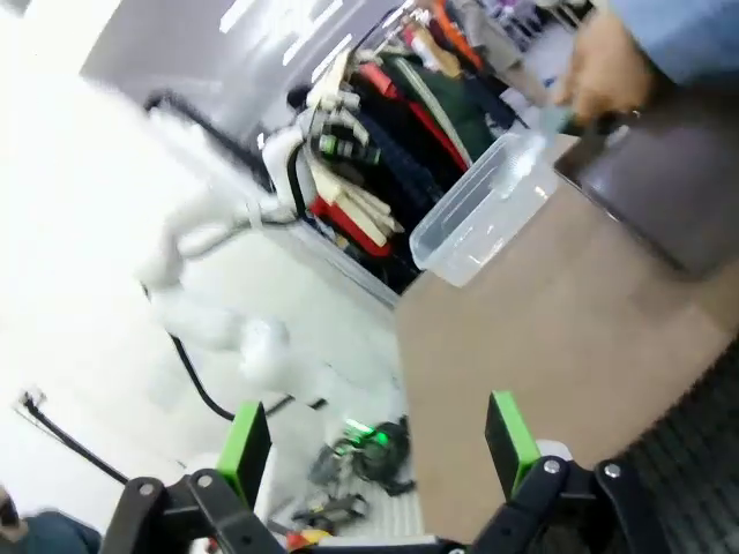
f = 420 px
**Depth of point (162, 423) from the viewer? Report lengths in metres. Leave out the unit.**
2.18

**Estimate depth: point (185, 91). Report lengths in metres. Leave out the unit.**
2.96

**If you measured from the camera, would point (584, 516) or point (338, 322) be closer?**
point (584, 516)

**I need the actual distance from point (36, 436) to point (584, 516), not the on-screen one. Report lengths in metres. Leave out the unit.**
2.38

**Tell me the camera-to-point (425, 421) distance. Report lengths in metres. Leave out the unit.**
0.63

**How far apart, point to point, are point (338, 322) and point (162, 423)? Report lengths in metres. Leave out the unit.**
1.25

